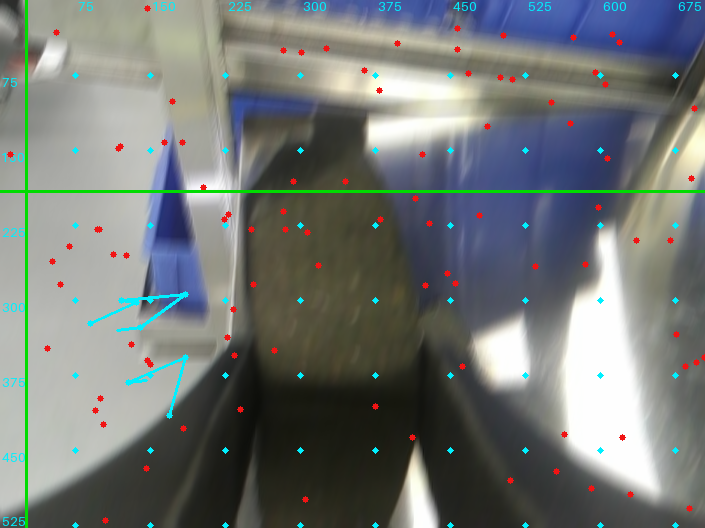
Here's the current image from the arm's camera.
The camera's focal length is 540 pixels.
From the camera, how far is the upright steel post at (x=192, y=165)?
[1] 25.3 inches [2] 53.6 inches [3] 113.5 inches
1
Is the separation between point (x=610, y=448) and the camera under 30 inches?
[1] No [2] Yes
2
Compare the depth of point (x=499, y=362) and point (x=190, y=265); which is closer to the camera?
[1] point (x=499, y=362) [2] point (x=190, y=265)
1
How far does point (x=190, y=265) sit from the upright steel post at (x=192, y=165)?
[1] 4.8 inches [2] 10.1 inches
2
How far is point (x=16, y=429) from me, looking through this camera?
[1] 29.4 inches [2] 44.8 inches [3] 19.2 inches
2
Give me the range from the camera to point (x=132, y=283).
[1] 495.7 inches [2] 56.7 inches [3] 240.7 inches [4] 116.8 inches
2
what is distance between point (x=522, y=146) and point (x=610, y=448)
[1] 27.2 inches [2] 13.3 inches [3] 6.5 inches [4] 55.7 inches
2
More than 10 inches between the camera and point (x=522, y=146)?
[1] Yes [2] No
1
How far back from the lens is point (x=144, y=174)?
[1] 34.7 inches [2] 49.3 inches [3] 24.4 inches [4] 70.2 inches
4
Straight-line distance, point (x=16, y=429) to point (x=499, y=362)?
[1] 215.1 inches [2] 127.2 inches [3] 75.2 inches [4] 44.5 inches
4
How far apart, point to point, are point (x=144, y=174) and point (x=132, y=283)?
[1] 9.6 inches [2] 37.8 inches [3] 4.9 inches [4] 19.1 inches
4
